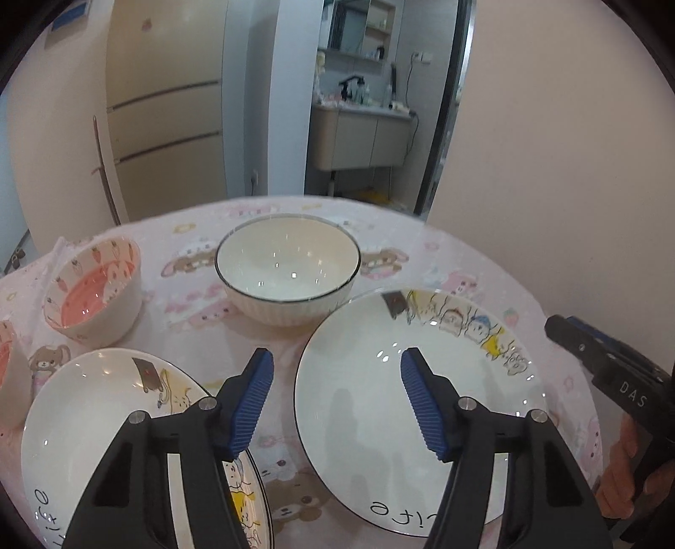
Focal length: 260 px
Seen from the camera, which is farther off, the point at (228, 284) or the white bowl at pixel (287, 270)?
The white bowl at pixel (287, 270)
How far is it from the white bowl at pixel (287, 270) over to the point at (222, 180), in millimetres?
1082 mm
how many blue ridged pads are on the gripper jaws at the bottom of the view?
there are two blue ridged pads.
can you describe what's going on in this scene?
a gripper is reaching over a round table set with white plates and bowls on a pale pink cloth. another black tool held by a hand pokes in from the right. behind the table there are pale walls, a cream cabinet or door, and an open doorway to a room with a sink.
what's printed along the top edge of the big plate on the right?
little cartoon characters
